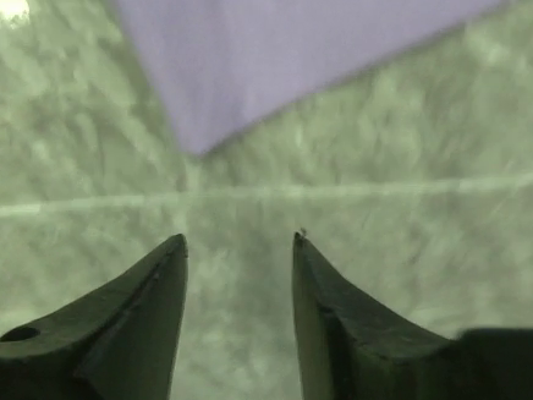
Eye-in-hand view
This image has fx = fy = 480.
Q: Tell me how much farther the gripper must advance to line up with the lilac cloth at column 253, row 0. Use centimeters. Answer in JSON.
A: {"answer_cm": 9.2}
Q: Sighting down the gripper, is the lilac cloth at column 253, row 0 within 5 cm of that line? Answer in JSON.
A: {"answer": true}
